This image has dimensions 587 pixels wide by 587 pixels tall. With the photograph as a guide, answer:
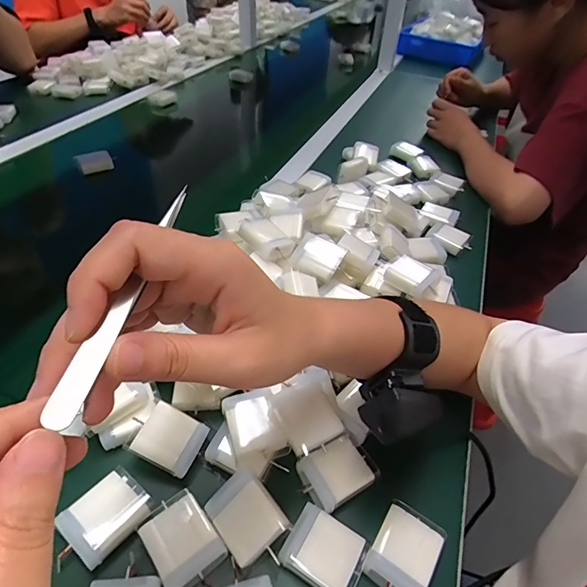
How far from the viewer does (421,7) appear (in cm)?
202.8

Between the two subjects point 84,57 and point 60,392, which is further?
point 84,57

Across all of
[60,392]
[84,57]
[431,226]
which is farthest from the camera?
[84,57]

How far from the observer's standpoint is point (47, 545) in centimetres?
11.4

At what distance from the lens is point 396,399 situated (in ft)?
0.874

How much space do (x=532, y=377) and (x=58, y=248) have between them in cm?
112.8

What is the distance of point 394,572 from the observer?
26.7cm

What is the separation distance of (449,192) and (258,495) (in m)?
0.541

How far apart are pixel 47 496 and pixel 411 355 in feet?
0.731

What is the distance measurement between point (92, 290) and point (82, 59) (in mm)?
994

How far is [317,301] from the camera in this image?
23.5cm

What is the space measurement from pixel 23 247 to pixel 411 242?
95.9 cm

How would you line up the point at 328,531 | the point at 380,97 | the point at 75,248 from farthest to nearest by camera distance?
1. the point at 380,97
2. the point at 75,248
3. the point at 328,531

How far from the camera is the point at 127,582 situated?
252mm

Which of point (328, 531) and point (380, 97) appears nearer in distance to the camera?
point (328, 531)

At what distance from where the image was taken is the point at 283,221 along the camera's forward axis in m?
0.472

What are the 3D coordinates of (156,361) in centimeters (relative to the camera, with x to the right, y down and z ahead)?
(-5.2, 2.6, 15.6)

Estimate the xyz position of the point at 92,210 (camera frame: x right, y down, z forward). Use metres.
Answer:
(-0.531, -0.220, 1.086)

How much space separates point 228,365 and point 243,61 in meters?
1.332

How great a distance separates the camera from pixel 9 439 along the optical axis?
0.396 feet

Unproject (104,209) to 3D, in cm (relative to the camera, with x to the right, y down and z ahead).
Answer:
(-50.9, -22.7, 110.9)

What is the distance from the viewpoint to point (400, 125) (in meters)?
1.260

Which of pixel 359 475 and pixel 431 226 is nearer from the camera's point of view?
pixel 359 475
